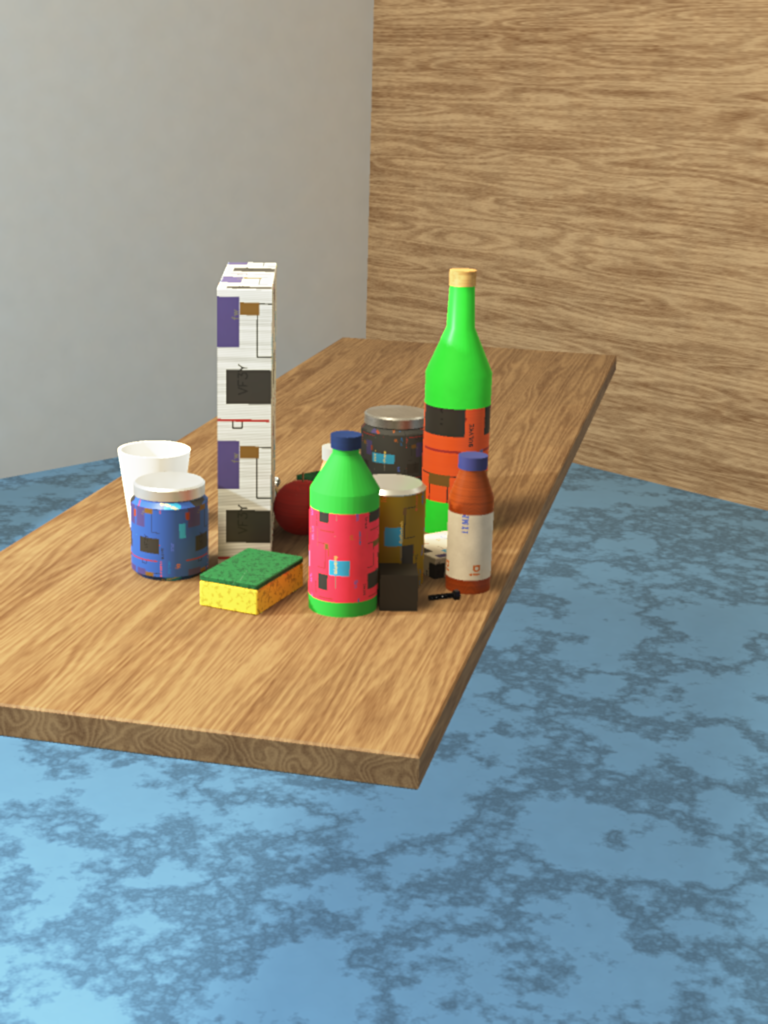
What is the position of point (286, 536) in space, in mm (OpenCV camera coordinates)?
(-111, 28, 1732)

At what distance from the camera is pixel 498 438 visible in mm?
2226

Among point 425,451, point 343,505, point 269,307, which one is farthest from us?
point 425,451

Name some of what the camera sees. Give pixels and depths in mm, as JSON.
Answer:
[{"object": "sponge", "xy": [251, 581], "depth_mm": 1477}, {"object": "bottle", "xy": [344, 532], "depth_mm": 1456}]

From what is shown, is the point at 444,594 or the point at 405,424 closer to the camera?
the point at 444,594

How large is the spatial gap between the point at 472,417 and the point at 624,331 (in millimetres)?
3732

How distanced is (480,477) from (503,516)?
30.8 cm

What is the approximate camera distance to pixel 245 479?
159.7cm

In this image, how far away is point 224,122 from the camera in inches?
217.03

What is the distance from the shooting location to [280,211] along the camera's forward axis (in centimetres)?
579.1

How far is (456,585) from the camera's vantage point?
1.56 meters

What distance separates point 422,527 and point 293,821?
1458 millimetres

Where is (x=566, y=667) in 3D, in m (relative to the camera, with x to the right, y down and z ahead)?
(0.440, 0.375, 3.660)

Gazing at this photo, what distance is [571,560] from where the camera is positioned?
4.47 m

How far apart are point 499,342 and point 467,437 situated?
13.408ft

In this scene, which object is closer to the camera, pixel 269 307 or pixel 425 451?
pixel 269 307

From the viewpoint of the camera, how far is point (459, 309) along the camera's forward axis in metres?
1.70

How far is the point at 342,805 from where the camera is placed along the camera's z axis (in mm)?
2942
